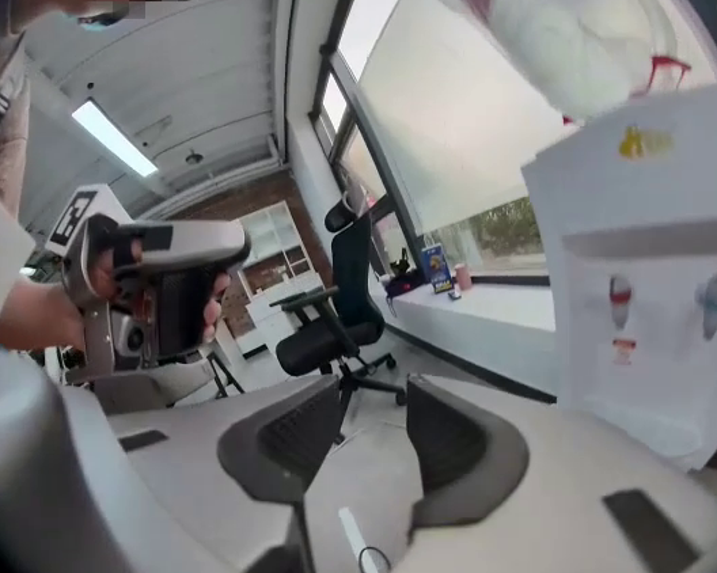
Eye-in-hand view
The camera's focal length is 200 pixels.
> In this picture, how far from the camera is the spot at pixel (212, 159)? Give it in cm. Reply in plain English.
Roughly 230.4 cm from the viewpoint.
> which one closer to camera, the spot at pixel (341, 465) or the spot at pixel (361, 113)? Reply in plain English.
The nearer one is the spot at pixel (341, 465).
> Find the distance between the spot at pixel (212, 159) and the spot at pixel (397, 140). Give it in cm. Reply in plain English.
roughly 273.3 cm
> Between the spot at pixel (330, 466) and the spot at pixel (201, 319), how far is it? Give it in cm. Reply in plain English.
About 101.5 cm apart.
> the depth at the spot at pixel (379, 355)? Give it in cm. Reply in plain English.
Somewhere near 158.7 cm.
> Where along the depth axis is the spot at pixel (330, 466), counting from the camera? Give it in cm. Reply in plain English.
77.9 cm or so.
> Checking: how far is the spot at pixel (397, 140) from my camera right now? Give it in cm. Reply in plain English.
I'd say 116.3 cm.
> Give me the range from the camera to the spot at pixel (201, 319). Give it in cm. Reply in plain English.
It's 14.9 cm away.
